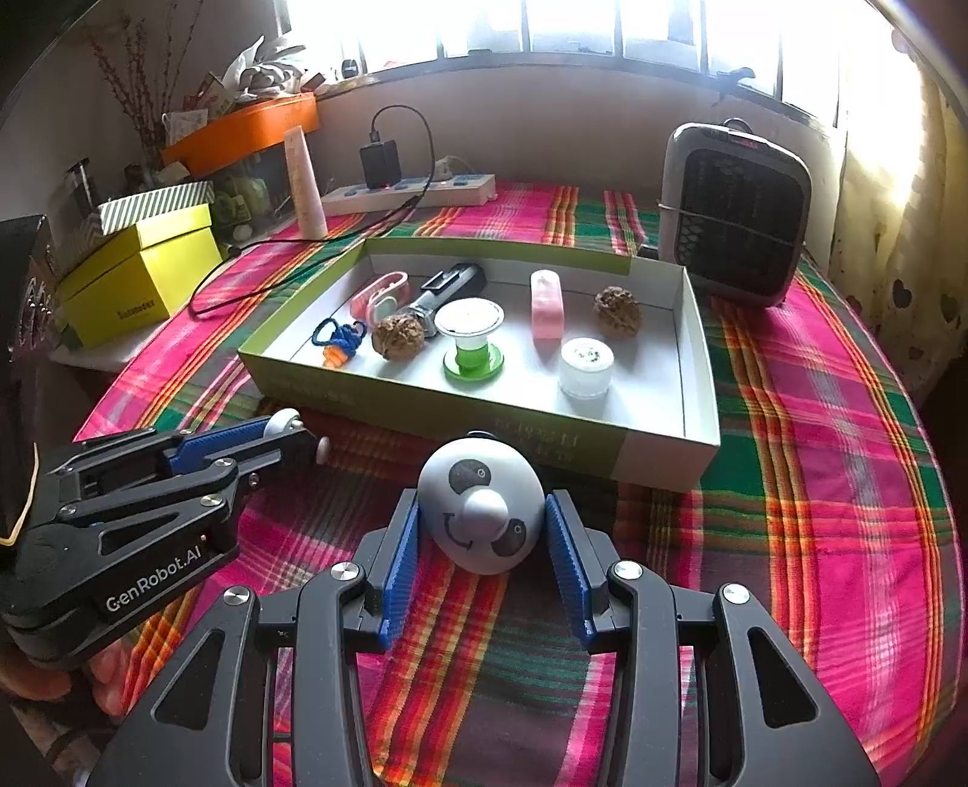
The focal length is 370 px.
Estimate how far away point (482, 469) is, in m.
0.111
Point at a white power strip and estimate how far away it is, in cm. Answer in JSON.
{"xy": [465, 189], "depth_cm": 39.1}
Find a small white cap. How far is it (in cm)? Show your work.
Position in the image: (582, 373)
Opposite edges: (559, 368), (612, 368)
Span in pixels = 612 - 559 = 53 px
Real span ≈ 2.6 cm
Depth = focal length × real span / span in pixels = 370 × 2.6 / 53 = 18.2 cm
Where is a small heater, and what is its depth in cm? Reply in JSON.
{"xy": [734, 209], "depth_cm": 18.6}
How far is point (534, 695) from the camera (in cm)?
9.6
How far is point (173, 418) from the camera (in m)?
0.201
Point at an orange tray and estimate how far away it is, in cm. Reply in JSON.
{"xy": [257, 126], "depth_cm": 34.4}
